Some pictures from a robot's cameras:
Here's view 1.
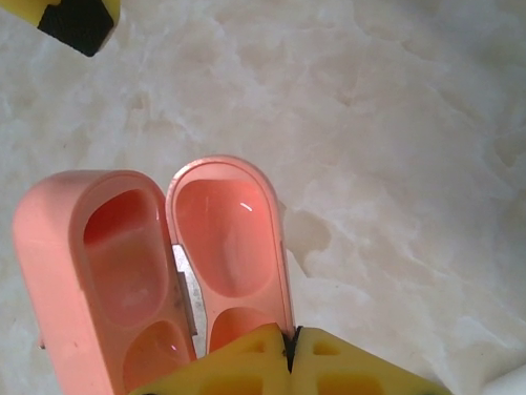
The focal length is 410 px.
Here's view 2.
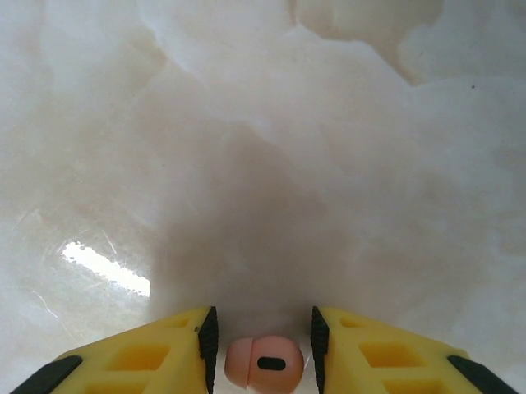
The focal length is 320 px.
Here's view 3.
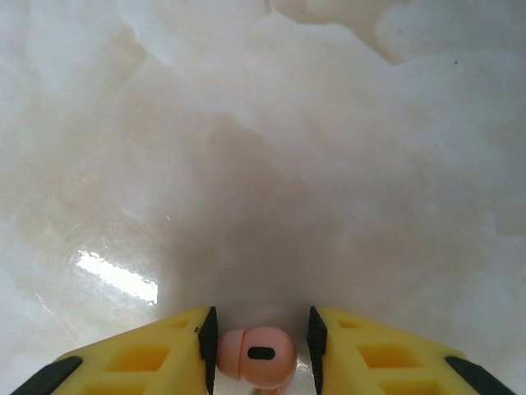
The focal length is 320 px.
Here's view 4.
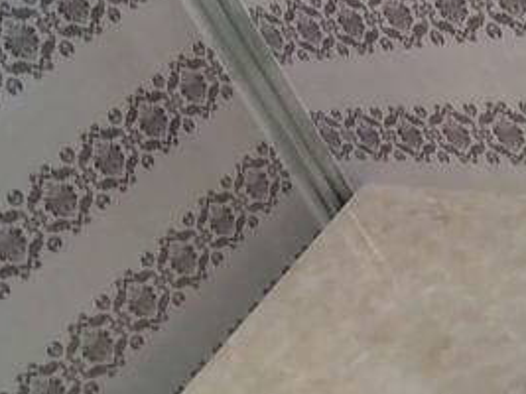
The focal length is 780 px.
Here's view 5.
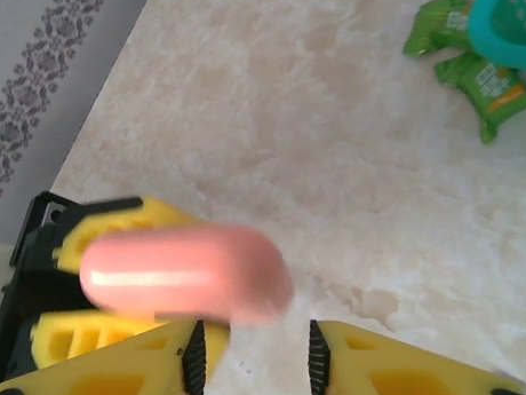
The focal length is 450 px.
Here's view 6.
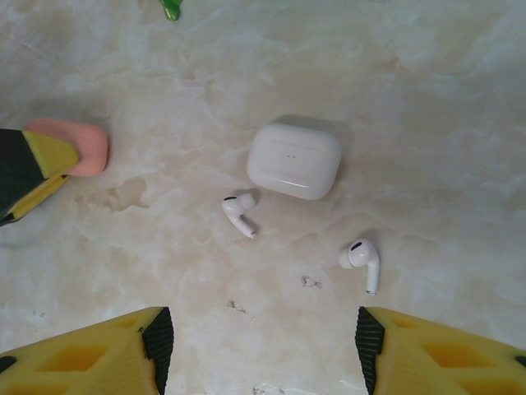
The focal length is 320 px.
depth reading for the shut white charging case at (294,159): 20.2 centimetres
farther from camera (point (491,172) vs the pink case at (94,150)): the pink case at (94,150)
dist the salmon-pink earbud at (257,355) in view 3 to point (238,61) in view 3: 7.7 centimetres
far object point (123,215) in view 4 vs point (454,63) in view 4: point (123,215) in view 4
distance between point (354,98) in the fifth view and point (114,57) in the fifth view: 47.9 centimetres
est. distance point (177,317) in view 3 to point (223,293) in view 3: 1.5 centimetres
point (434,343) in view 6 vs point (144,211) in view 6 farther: point (144,211) in view 6
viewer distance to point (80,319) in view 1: 7.6 centimetres
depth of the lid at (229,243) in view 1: 8.5 centimetres
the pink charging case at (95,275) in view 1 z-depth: 7.9 centimetres
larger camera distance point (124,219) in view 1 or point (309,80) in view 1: point (309,80) in view 1
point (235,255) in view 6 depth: 22.6 centimetres
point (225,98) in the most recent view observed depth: 25.0 centimetres
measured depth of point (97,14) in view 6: 31.3 centimetres
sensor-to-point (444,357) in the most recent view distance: 7.1 centimetres
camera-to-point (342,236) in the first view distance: 21.0 centimetres
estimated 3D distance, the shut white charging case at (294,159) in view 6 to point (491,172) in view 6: 11.4 centimetres
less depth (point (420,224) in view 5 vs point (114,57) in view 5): point (420,224) in view 5
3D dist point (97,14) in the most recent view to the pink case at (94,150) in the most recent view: 15.5 centimetres
